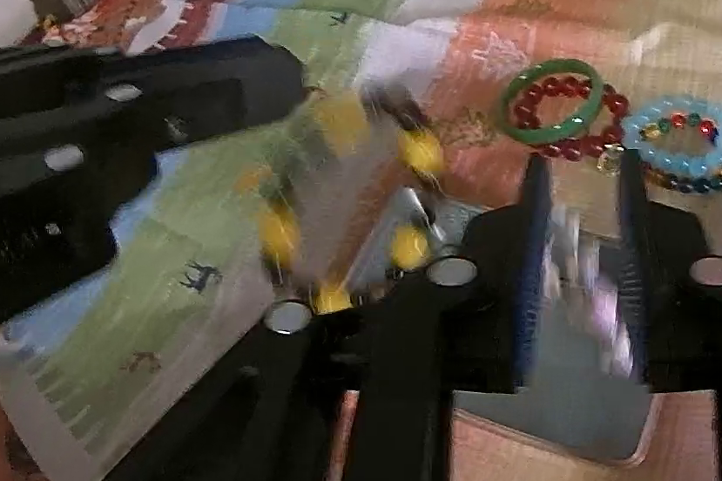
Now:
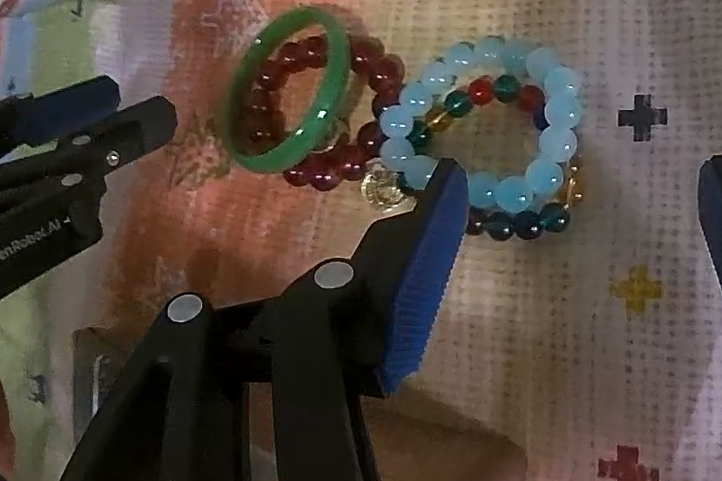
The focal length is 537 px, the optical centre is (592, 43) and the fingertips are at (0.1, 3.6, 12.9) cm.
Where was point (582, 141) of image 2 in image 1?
out of view
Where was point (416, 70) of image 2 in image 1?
[636, 105]
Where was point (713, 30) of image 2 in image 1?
out of view
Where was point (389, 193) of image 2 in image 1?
[616, 166]
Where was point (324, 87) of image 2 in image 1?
[586, 107]
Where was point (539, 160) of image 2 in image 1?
[714, 150]
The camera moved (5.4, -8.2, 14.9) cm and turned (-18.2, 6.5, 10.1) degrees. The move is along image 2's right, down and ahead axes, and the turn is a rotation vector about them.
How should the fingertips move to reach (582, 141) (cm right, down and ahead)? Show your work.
Same point in image 1: out of view, so can't triangulate
Estimated depth: about 17.3 cm
Right of the camera = (x - centre x) * depth / focal length = (582 - 592) * 17.3 / 537 = -0.3 cm
Down from the camera = (y - centre y) * depth / focal length = (141 - 43) * 17.3 / 537 = 3.2 cm
Offset = (right, down, depth) - fingertips = (-0.3, 3.2, 17.3) - (0.1, 3.6, 12.9) = (-0.4, -0.4, 4.4) cm
Between the fingers? no
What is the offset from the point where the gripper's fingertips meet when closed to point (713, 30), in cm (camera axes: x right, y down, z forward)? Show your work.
Same point in image 1: out of view, so can't triangulate
Estimated depth: about 18.0 cm
Right of the camera = (x - centre x) * depth / focal length = (713 - 592) * 18.0 / 537 = 4.1 cm
Down from the camera = (y - centre y) * depth / focal length = (30 - 43) * 18.0 / 537 = -0.4 cm
Offset = (right, down, depth) - fingertips = (4.1, -0.4, 18.0) - (0.1, 3.6, 12.9) = (4.0, -4.0, 5.1) cm
Between the fingers? no
